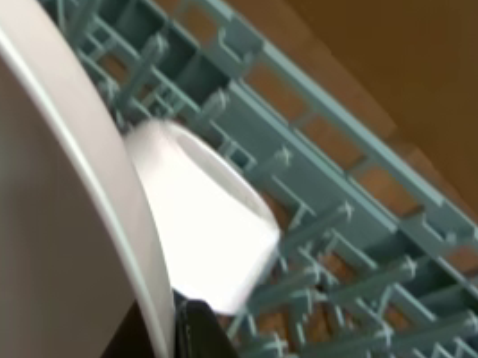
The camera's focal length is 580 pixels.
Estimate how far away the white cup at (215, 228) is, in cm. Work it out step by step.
Actual size: about 9.8 cm
Edge pixels: (182, 126), (241, 306)
Apparent size = sqrt((241 - 182)^2 + (306 - 126)^2) = 189 px
Depth = focal length * actual size / apparent size = 580 * 9.8 / 189 = 30.1 cm
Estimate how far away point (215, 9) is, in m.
0.388
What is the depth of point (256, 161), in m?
0.426
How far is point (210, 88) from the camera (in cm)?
42.3
